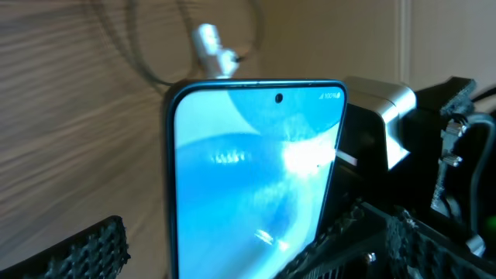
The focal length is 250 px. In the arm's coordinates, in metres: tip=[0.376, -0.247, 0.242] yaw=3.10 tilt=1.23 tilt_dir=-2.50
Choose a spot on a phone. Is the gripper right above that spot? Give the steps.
Phone: at (252, 129)
Where the gripper would land: (246, 229)
Error right in the picture ≈ -0.019 m (as if seen from straight overhead; perspective puts the point's pixel right of the landing spot)
Error up in the picture ≈ 0.034 m
Picture right, in the arm's axes = (cos(yaw), sin(yaw)) = (cos(3.10), sin(3.10)) = (-0.999, 0.042)
Picture up, in the arm's axes = (-sin(yaw), cos(yaw)) = (-0.042, -0.999)
Move = error right * picture right + error up * picture up = -0.019 * (-0.999, 0.042) + 0.034 * (-0.042, -0.999) = (0.018, -0.035) m
Goal = tip + move = (0.376, -0.247) + (0.018, -0.035) = (0.394, -0.282) m
Length of the move = sqrt(0.018^2 + (-0.035)^2) = 0.039 m
Lined up (within 0.02 m)? 0.039 >= 0.02, so no
